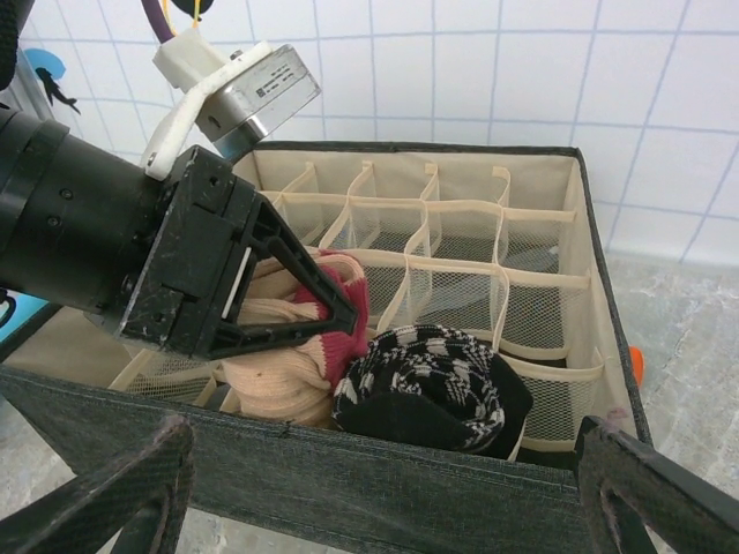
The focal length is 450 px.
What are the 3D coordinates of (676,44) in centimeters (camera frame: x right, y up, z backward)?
(25.1, 19.4, -37.1)

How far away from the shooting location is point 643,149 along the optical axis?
0.421 m

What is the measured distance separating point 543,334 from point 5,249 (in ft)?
0.994

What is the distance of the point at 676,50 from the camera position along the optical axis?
1.224 feet

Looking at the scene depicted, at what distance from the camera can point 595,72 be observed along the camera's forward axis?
1.322 ft

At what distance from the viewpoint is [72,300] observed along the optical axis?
0.150m

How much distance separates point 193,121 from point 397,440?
147mm

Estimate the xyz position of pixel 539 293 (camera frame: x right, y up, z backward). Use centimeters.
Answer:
(11.7, -1.1, -31.8)

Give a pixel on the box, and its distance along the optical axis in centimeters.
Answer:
(346,486), 19.3 centimeters

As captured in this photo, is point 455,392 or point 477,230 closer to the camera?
point 455,392

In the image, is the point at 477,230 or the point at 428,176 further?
the point at 428,176

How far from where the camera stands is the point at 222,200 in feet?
0.508

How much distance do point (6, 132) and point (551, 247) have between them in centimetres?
34.3

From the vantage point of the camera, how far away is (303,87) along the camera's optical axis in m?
0.192

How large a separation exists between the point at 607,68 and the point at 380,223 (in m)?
0.245

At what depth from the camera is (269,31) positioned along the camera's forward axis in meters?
0.497

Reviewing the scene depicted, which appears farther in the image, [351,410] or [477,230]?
[477,230]

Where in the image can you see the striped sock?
(426,388)

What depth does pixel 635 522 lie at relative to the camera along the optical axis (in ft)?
0.259
